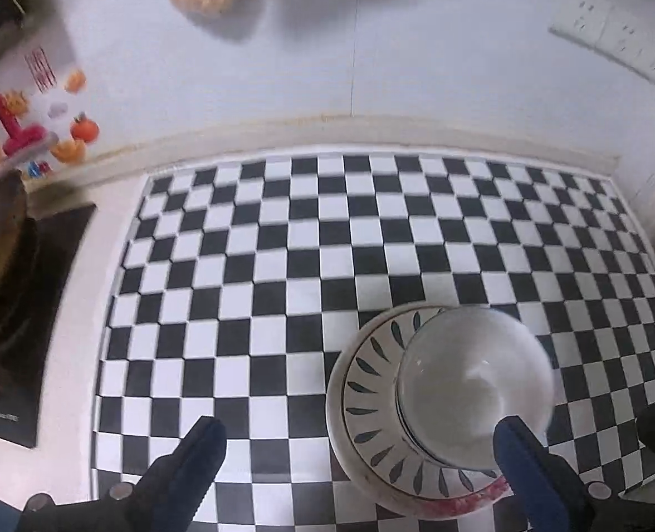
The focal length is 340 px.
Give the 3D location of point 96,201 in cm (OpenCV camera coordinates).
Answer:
(-41.2, -13.2, 50.3)

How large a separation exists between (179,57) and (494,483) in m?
0.623

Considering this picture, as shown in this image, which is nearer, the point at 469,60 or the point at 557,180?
the point at 469,60

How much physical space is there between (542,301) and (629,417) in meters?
0.207

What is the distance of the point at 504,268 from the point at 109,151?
0.661 m

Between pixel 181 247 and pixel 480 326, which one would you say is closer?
pixel 480 326

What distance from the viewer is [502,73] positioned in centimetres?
40.4

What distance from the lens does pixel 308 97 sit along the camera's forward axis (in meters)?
0.467

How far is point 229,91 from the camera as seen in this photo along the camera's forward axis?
44.6cm

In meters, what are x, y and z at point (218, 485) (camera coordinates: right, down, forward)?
(-0.115, 0.210, 0.273)

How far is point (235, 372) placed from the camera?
0.338m

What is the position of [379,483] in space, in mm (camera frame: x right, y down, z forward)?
(41, 178, 237)

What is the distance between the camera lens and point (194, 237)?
437 mm

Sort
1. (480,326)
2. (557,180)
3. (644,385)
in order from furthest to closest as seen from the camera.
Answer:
1. (557,180)
2. (644,385)
3. (480,326)

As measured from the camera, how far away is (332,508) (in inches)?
10.23

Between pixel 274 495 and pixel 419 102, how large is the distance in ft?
1.798

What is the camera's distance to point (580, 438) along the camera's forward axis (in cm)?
27.5

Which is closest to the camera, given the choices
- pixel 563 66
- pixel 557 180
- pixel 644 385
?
pixel 644 385

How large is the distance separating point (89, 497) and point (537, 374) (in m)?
0.477

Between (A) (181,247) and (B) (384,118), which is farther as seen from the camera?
(B) (384,118)

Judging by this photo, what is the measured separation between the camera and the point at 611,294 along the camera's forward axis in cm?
37.5

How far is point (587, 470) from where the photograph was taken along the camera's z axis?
0.826ft

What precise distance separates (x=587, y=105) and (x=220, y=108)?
600mm
